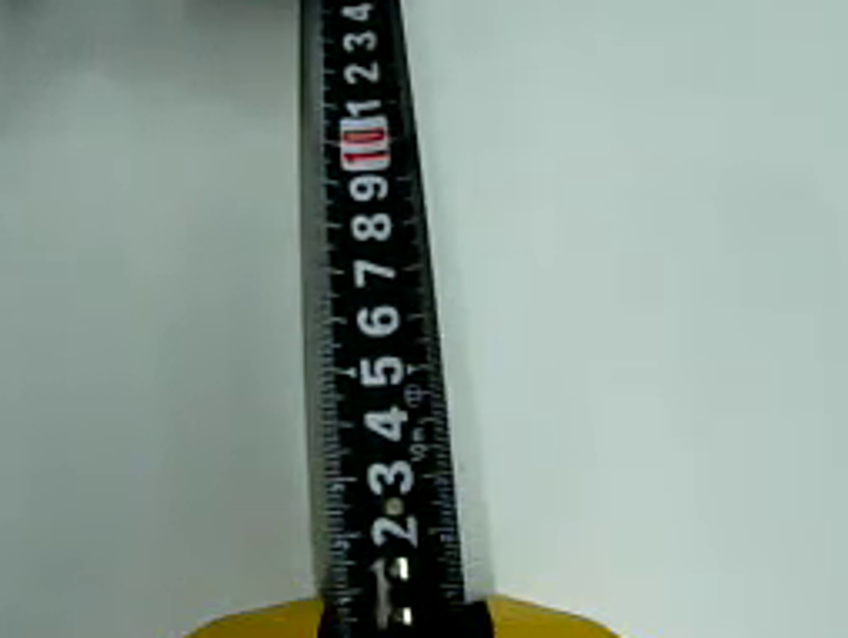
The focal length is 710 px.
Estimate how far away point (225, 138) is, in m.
0.163
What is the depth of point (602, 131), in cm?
16.1
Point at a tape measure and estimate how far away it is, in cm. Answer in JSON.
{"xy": [392, 559], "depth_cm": 10.7}
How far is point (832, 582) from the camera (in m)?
0.121
